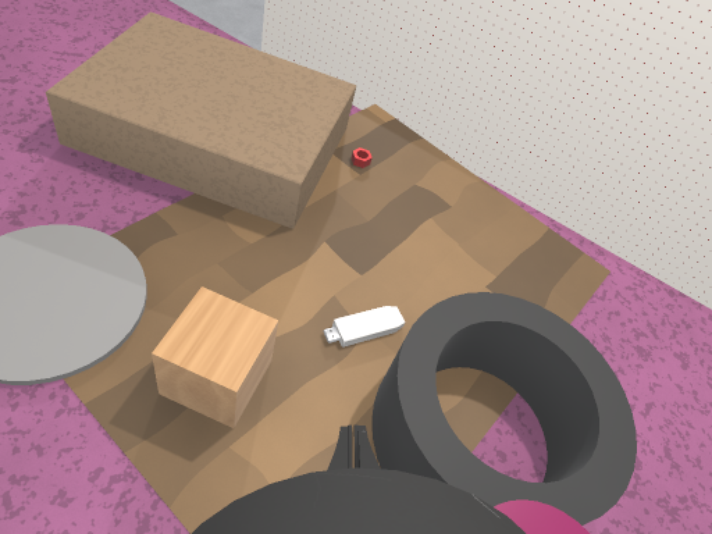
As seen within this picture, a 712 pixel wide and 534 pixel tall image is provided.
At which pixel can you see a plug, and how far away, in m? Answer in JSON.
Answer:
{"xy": [365, 326], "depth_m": 0.290}

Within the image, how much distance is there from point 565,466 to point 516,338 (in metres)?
0.06

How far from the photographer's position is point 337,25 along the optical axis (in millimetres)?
783

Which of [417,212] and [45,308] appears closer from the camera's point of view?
[45,308]

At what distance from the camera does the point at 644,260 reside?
2.432 ft

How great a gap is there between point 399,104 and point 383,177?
465 millimetres

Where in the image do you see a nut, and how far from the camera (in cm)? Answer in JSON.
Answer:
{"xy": [360, 157], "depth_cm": 38.9}

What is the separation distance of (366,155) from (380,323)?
0.14m

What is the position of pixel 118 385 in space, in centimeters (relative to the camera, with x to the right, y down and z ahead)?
(-11.1, 5.6, 24.9)

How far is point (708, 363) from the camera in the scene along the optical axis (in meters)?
0.34

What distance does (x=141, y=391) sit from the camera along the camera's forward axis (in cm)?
24.9

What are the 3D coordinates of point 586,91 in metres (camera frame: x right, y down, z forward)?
(0.281, -0.215, 0.650)

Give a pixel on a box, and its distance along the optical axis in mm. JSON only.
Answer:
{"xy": [206, 116], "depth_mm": 321}

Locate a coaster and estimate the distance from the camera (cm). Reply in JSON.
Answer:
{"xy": [64, 301], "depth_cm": 26.5}

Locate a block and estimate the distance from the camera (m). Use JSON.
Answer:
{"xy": [214, 356], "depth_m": 0.225}

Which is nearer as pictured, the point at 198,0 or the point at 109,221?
the point at 109,221

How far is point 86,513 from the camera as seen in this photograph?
21.5 cm

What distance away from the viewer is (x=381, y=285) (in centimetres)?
31.9

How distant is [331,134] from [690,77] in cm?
46.7

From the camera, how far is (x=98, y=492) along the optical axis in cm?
22.0

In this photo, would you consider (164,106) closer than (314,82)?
Yes

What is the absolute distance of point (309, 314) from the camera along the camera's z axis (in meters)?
0.29
